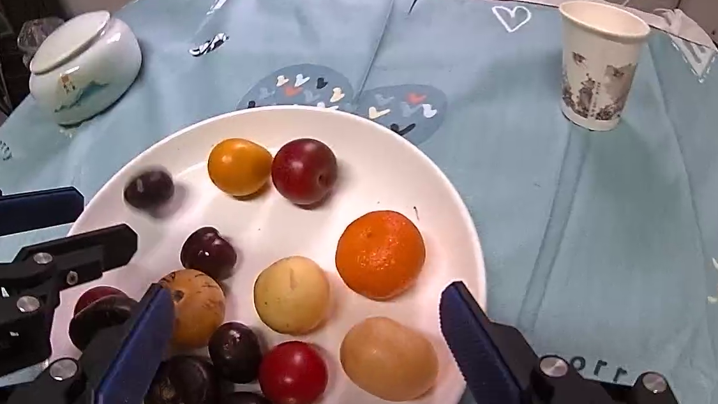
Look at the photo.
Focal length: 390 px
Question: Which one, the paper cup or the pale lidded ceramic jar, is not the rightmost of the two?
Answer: the pale lidded ceramic jar

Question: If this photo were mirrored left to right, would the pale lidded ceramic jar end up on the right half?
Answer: yes

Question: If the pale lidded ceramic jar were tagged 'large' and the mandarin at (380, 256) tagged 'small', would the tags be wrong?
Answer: no

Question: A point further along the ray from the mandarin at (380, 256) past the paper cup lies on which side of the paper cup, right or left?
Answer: right

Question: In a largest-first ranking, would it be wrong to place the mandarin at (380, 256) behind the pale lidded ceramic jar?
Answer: no

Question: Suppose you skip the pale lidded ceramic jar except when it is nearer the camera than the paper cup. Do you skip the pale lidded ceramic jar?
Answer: yes

